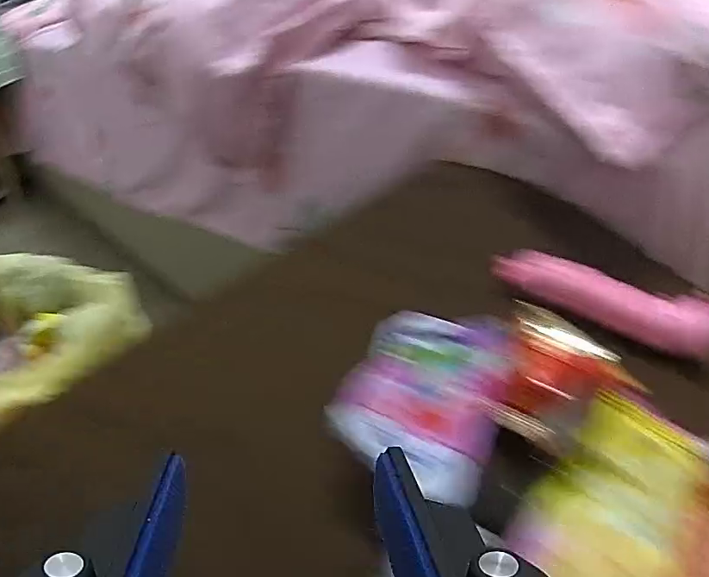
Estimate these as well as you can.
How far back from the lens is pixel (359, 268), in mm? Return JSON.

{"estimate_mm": 328}

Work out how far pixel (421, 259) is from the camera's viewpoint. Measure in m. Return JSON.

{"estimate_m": 0.338}

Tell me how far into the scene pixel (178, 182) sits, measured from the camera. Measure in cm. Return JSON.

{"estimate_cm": 82.3}

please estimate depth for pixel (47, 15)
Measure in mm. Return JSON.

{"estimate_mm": 1178}

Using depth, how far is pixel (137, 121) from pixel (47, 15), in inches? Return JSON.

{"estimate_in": 30.0}

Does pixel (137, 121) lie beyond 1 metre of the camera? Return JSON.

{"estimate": false}

